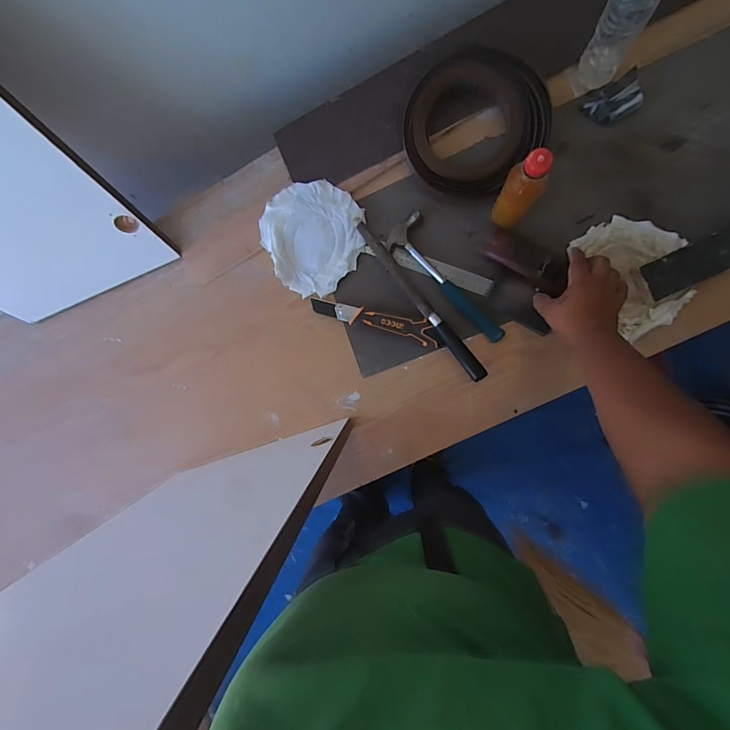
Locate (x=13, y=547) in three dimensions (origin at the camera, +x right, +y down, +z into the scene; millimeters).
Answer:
(-677, 352, 734)

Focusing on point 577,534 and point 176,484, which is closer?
point 176,484

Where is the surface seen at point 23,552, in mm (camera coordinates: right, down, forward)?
(-650, 356, 725)

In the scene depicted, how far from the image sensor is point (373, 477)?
2.126 feet

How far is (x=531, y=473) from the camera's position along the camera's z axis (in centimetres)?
118.4

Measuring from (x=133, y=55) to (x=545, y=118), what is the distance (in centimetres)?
66.4

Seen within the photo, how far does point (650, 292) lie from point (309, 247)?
0.531m

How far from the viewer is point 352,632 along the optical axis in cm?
28.7

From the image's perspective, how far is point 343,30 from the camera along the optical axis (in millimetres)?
676

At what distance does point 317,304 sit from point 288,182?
223mm

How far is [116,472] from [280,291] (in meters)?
0.446

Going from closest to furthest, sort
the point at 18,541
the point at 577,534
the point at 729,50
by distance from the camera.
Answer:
1. the point at 729,50
2. the point at 18,541
3. the point at 577,534

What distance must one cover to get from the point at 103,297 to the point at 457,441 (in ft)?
2.321

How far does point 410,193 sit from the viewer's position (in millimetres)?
635

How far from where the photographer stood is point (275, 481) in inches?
24.30

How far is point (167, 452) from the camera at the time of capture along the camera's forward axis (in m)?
0.695

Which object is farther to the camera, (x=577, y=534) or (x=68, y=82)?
(x=577, y=534)

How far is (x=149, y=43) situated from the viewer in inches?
24.53

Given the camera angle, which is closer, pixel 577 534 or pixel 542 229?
pixel 542 229

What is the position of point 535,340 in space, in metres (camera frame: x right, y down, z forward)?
(0.274, -0.039, 0.612)

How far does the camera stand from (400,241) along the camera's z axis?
62.7 centimetres

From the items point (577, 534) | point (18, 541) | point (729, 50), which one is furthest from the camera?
point (577, 534)

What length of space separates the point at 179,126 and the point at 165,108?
3.4cm
